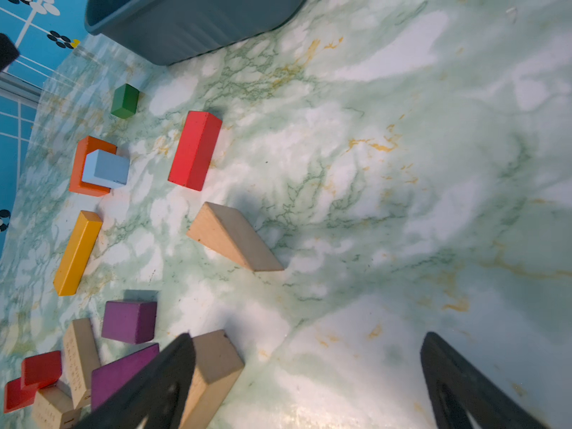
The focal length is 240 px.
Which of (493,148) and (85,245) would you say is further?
(85,245)

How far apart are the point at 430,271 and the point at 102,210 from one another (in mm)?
344

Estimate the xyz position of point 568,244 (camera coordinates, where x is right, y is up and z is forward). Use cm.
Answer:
(10.8, -1.1, 8.5)

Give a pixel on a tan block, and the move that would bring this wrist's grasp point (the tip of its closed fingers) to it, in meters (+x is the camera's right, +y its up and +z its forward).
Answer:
(218,366), offset (-0.045, -0.032, 0.045)

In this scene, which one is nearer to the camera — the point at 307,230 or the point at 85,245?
the point at 307,230

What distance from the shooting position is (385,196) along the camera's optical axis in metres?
0.124

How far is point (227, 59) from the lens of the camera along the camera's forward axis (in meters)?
0.220

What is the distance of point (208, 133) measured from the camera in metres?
0.199

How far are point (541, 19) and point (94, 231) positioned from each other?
0.398 meters

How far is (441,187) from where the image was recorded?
0.111 m

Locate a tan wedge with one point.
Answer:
[230,237]

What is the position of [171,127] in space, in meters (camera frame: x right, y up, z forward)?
(-0.114, 0.082, 0.248)

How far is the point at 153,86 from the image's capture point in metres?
0.285

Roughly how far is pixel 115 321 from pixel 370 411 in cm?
21.1

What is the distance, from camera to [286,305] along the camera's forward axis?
145 mm

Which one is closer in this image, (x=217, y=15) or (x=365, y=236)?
(x=365, y=236)

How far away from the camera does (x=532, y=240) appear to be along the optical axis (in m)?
0.091

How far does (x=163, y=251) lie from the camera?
0.218m
